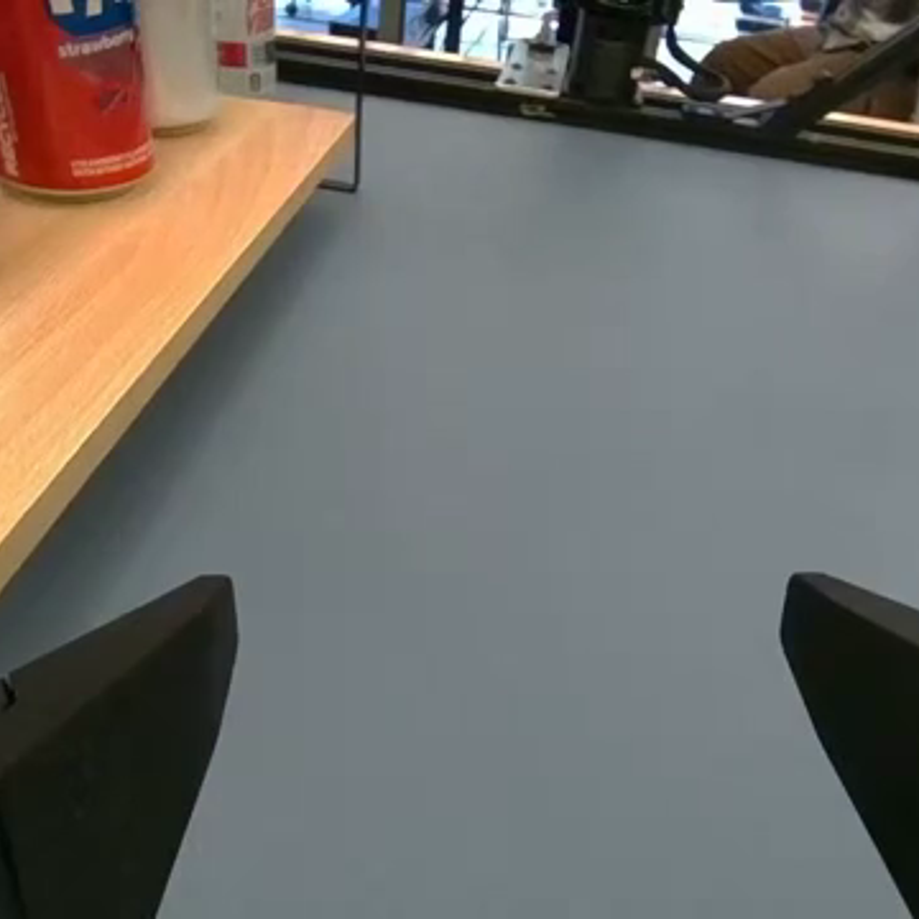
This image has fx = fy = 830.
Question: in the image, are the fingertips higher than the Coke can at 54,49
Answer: No.

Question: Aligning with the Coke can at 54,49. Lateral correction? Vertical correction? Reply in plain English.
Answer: That's 15.8 cm to the left and 9.9 cm up.

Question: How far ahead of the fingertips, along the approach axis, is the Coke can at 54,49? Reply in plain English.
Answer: 25.5 cm.

